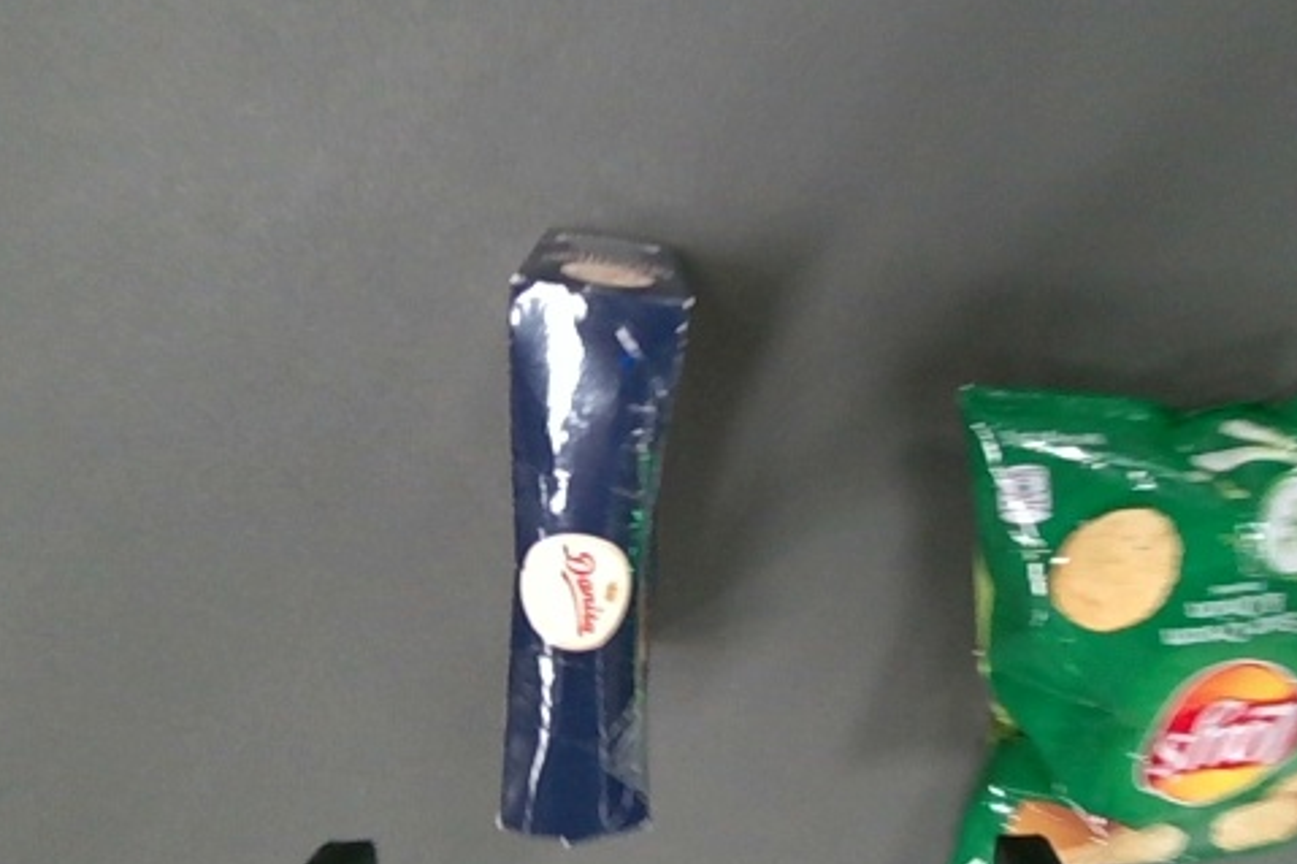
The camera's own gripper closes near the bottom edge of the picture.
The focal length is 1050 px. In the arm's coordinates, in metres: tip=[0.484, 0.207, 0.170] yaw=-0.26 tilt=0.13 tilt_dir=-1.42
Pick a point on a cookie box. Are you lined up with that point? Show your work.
Cookie box: pixel (586, 543)
Spot straight below the gripper: (684, 492)
Gap right in the picture ≈ -0.024 m
Gap up in the picture ≈ 0.014 m (measured parallel to the ground, though from here the point appears below the landing spot)
Picture right, in the arm's axes = (cos(yaw), sin(yaw)) = (cos(-0.26), sin(-0.26)) = (0.966, -0.257)
Picture up, in the arm's axes = (-sin(yaw), cos(yaw)) = (0.257, 0.966)
Move = gap right × picture right + gap up × picture up = -0.024 × (0.966, -0.257) + 0.014 × (0.257, 0.966) = (-0.020, 0.020) m
Target = tip + move = (0.484, 0.207) + (-0.020, 0.020) = (0.464, 0.227) m
Distance to move = √((-0.020)² + 0.020²) = 0.028 m
Lined up (within 0.02 m)? 0.028 ≥ 0.02, so no
